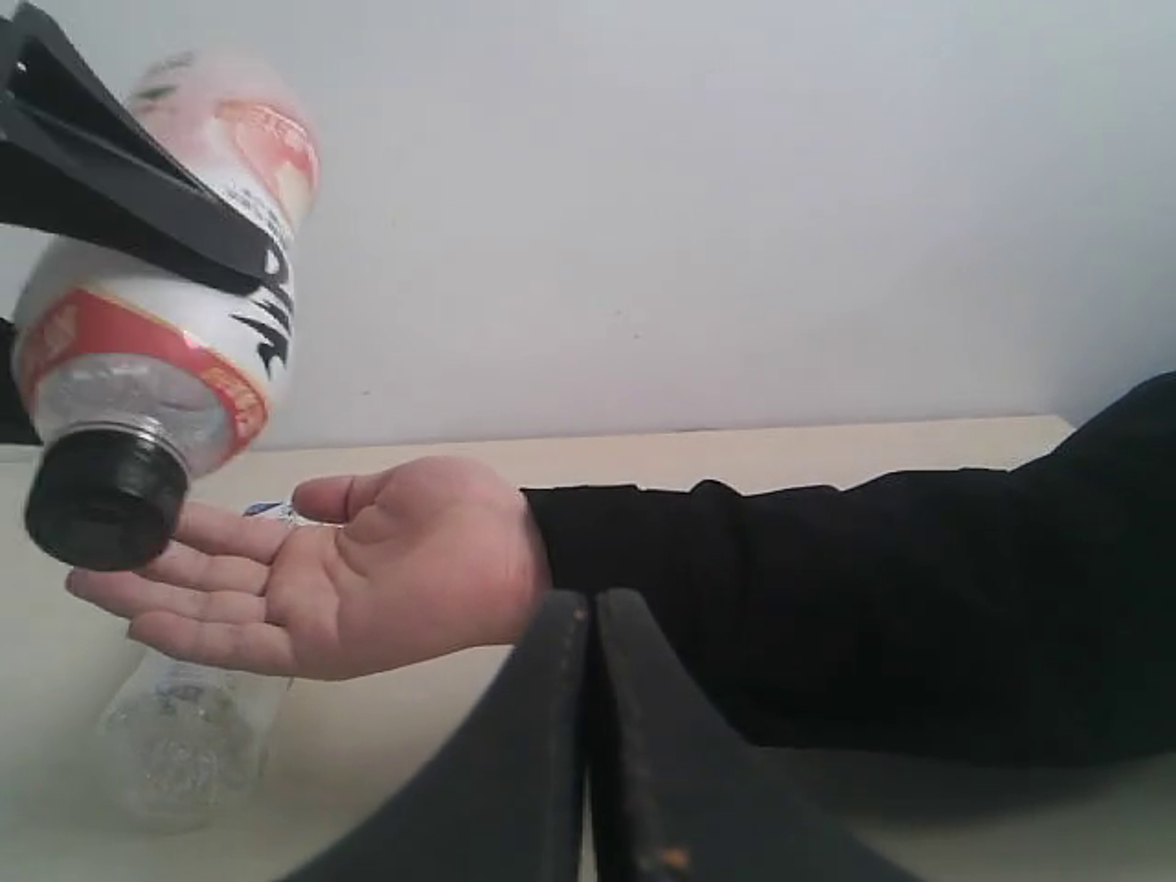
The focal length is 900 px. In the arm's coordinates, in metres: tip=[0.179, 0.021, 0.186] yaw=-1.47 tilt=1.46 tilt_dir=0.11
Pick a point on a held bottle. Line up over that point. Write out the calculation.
Held bottle: pixel (166, 313)
Where the gripper would land: below the image
Error right in the image ≈ -0.086 m
Error up in the image ≈ 0.083 m
Image right, in the arm's axes = (cos(yaw), sin(yaw)) = (cos(-1.47), sin(-1.47)) = (0.101, -0.995)
Image up, in the arm's axes = (-sin(yaw), cos(yaw)) = (0.995, 0.101)
Move = error right × image right + error up × image up = -0.086 × (0.101, -0.995) + 0.083 × (0.995, 0.101) = (0.074, 0.094) m
Target = tip + move = (0.179, 0.021) + (0.074, 0.094) = (0.253, 0.115) m
Distance to move = √(0.074² + 0.094²) = 0.120 m
Lined up before moving (within 0.02 m)? 0.120 ≥ 0.02, so no
